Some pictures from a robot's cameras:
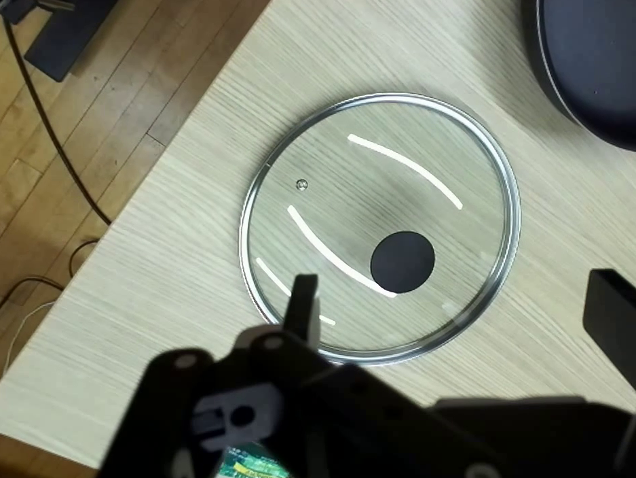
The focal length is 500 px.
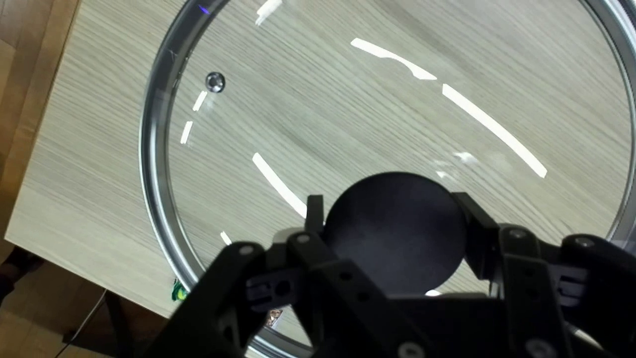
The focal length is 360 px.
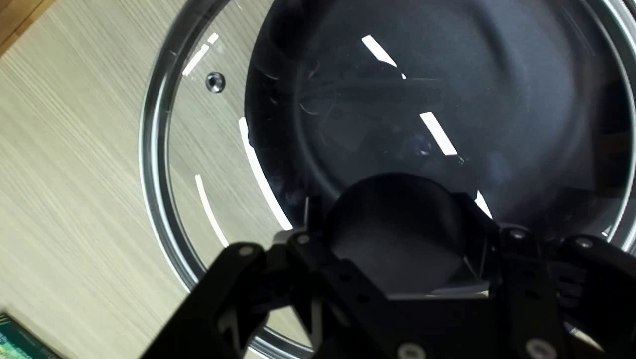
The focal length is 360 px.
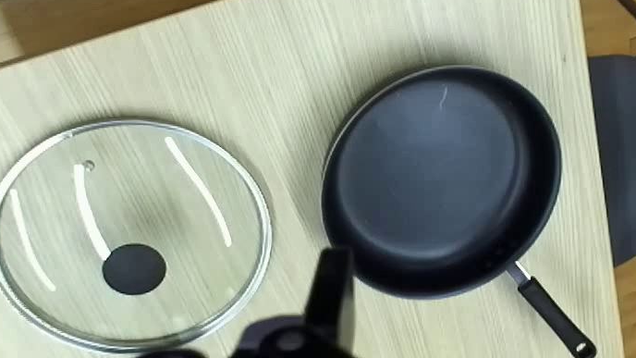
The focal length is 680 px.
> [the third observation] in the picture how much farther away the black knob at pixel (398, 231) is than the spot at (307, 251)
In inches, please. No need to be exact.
1 inch
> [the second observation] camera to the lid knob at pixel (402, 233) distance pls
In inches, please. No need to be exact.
6 inches
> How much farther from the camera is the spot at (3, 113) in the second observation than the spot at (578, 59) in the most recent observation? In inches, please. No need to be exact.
18 inches
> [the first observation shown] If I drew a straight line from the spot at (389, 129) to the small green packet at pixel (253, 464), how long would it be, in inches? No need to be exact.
15 inches
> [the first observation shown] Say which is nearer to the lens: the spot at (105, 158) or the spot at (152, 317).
the spot at (152, 317)
